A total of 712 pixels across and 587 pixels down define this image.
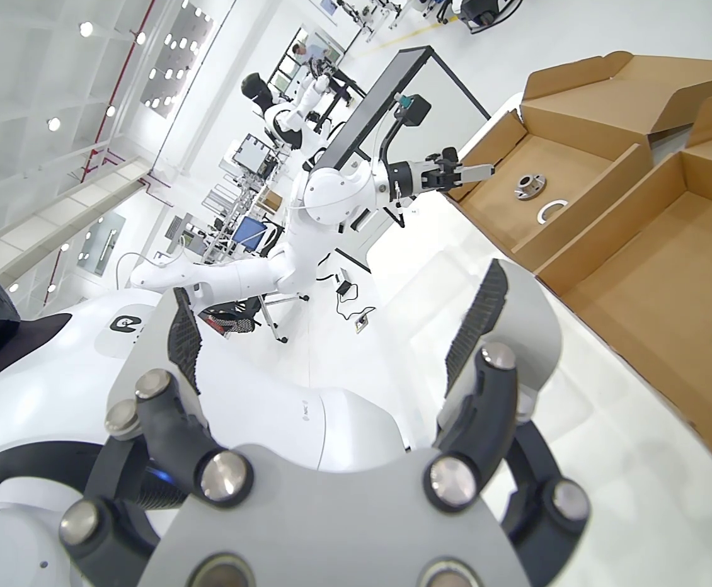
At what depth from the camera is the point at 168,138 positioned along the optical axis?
207.70 inches

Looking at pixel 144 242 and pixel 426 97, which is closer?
pixel 426 97

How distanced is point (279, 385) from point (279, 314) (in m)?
3.562

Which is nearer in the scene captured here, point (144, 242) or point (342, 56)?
point (342, 56)

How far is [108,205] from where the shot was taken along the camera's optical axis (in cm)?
500.9

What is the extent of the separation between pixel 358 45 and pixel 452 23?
1.887 meters

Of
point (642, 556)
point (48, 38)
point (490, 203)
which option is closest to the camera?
point (642, 556)

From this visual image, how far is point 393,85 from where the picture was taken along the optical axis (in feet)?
2.956

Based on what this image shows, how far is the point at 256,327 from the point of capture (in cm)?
414.4

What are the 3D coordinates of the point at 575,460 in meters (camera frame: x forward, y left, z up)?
(0.341, -0.244, -0.186)

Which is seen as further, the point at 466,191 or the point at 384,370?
the point at 384,370

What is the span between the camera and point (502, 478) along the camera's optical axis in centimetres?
39.0

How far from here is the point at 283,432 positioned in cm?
45.4

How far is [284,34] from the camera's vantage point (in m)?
4.638

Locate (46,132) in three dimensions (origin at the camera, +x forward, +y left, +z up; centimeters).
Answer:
(407.3, 481.3, 248.4)

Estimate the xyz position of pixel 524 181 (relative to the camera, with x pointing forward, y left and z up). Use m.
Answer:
(0.574, -0.323, 0.215)

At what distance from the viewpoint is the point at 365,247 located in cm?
126.0

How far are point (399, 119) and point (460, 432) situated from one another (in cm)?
47.0

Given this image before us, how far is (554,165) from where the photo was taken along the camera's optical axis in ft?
1.783

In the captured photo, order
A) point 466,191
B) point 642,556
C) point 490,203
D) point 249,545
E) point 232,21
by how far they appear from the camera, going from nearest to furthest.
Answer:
1. point 249,545
2. point 642,556
3. point 490,203
4. point 466,191
5. point 232,21

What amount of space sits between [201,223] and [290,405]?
635.8 centimetres

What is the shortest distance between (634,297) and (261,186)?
183.12 inches

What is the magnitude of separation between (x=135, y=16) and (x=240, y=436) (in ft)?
23.360
